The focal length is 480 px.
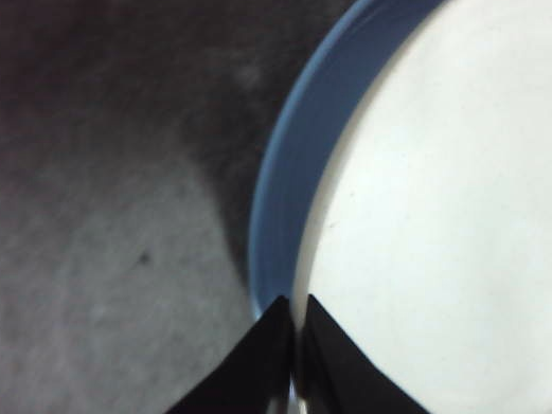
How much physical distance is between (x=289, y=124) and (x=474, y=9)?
2.79 inches

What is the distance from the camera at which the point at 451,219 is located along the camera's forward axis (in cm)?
16.1

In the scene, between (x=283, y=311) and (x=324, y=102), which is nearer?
(x=283, y=311)

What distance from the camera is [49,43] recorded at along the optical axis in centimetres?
13.9

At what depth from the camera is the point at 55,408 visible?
16.8 centimetres

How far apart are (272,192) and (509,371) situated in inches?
4.63

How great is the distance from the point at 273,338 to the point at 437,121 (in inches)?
3.38

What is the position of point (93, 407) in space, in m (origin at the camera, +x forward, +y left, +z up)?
(0.174, 0.063, -0.070)

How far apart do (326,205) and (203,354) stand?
3.61 inches

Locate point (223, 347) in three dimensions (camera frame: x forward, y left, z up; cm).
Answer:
(18.9, 2.0, -5.4)

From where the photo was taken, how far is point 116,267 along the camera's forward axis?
16.4cm

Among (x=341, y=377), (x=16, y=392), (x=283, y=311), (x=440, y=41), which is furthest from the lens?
(x=16, y=392)

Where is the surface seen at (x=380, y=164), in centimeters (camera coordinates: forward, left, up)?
(14.0, -3.1, 1.3)

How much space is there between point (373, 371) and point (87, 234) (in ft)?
0.35

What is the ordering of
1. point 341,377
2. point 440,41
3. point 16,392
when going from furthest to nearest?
point 16,392 → point 440,41 → point 341,377

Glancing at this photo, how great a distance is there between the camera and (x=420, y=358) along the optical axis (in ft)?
0.55

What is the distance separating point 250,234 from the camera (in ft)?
0.59

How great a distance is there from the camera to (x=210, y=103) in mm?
161

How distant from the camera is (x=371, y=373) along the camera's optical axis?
85mm

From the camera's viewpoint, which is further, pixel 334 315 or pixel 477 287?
pixel 477 287

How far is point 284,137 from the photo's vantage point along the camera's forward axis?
17.6 cm

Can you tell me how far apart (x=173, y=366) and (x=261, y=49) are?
0.12m
